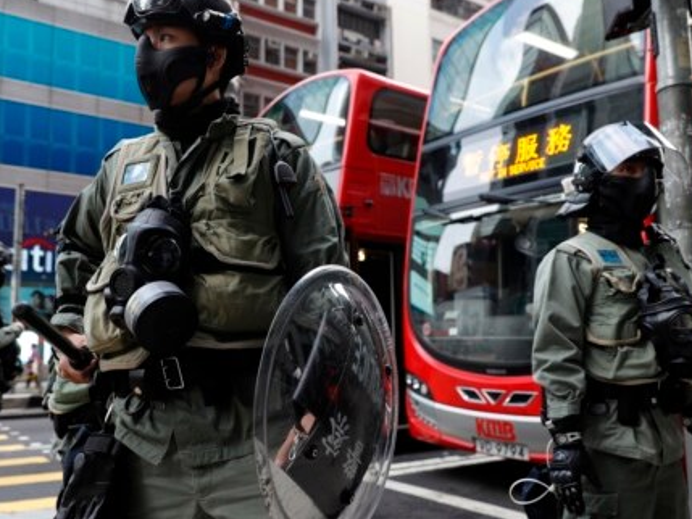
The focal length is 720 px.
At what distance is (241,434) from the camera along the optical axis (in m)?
1.80

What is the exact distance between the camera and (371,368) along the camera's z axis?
6.29 ft

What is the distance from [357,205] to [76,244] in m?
5.91

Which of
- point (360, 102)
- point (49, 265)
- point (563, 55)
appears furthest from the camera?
point (49, 265)

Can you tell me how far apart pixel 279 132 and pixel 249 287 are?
1.68 ft

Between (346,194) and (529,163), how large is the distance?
239 cm

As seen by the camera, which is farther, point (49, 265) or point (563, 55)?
point (49, 265)

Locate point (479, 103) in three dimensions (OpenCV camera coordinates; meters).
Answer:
(1.26, -1.47, 6.76)

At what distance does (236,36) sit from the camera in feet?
6.68

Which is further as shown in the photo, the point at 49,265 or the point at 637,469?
the point at 49,265

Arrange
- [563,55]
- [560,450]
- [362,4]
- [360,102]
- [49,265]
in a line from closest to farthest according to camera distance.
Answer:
[560,450], [563,55], [360,102], [49,265], [362,4]

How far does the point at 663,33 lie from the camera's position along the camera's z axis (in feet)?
10.6

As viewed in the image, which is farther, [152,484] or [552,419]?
[552,419]

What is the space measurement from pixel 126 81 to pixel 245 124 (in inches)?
1078

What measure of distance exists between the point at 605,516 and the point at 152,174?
187cm

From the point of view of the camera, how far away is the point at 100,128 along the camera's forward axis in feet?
87.4

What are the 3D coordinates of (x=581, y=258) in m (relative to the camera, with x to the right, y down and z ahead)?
(0.89, 0.00, 2.72)

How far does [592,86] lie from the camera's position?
19.1ft

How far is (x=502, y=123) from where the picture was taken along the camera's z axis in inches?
252

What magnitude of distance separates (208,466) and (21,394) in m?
18.1

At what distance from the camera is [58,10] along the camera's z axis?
26.3m

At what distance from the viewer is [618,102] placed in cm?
559

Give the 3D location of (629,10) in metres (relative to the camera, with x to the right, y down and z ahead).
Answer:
(1.38, -1.21, 3.49)
